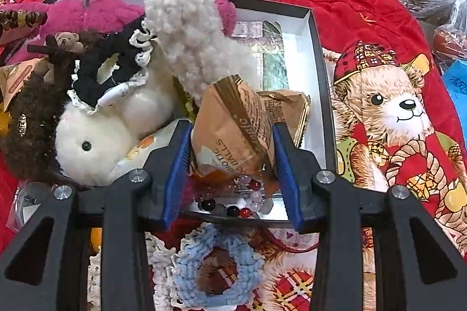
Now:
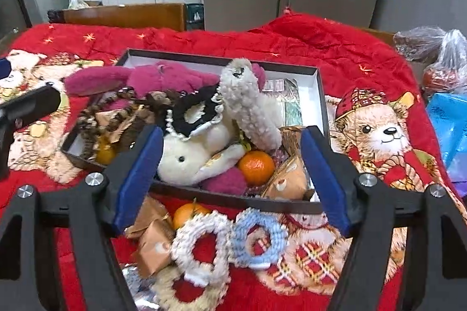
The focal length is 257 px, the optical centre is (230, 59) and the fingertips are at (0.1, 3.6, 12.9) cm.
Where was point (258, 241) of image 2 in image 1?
[218, 270]
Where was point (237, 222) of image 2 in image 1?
[183, 251]
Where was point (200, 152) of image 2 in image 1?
[119, 134]
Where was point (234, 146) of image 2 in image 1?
[177, 123]
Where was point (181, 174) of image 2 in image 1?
[88, 170]
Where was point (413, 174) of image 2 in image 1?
[435, 166]
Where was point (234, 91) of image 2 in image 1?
[169, 15]
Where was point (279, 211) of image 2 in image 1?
[251, 225]
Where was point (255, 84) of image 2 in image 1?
[213, 9]
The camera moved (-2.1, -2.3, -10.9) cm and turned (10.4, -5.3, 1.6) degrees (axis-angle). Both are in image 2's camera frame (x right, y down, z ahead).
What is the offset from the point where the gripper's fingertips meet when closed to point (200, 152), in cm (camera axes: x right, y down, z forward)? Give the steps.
Same point in image 1: (119, 134)
Lens distortion: too large to triangulate
Estimated depth ≈ 23.4 cm
Right of the camera ≈ -2.9 cm
Down from the camera ≈ 8.9 cm
From the fingertips = (right, down, depth) − fingertips = (-2.9, 8.9, 23.4) − (0.1, 3.6, 12.9) = (-3.0, 5.3, 10.5) cm
If I closed now, would that point be between the fingertips? no
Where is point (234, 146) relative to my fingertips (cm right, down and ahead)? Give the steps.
Same point in image 1: (177, 123)
Lens distortion: small
Corrected for the turn = (177, 123) rotated by (-10.4, 5.3, -1.6) degrees = (201, 175)
Shift in x = 201 − 234 = -33 px
Pixels from centre = 201 − 230 = -29 px
Depth = (focal length × move right − pixels from centre × move ahead) ÷ shift = (257 × (-2.1) − (-29) × (-10.9)) ÷ (-33) = (-539.7 − 316.1) ÷ (-33) = -855.8 ÷ (-33) = 25.9 cm
Right of the camera ≈ 0.4 cm
Down from the camera ≈ 9.2 cm
From the fingertips = (right, down, depth) − fingertips = (0.4, 9.2, 25.9) − (0.1, 3.6, 12.9) = (0.3, 5.6, 13.0) cm
If I closed now, would that point be between the fingertips? no
